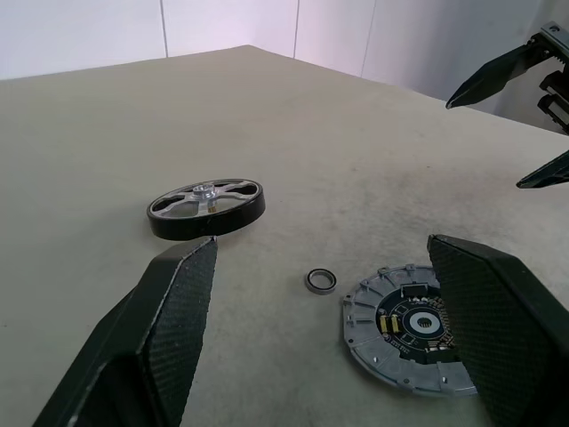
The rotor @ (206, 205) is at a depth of 22.0 cm.
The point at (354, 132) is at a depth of 39.3 cm.
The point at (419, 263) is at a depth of 21.7 cm.
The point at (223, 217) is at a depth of 20.1 cm.
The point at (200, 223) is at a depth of 19.7 cm.
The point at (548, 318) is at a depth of 6.1 cm.
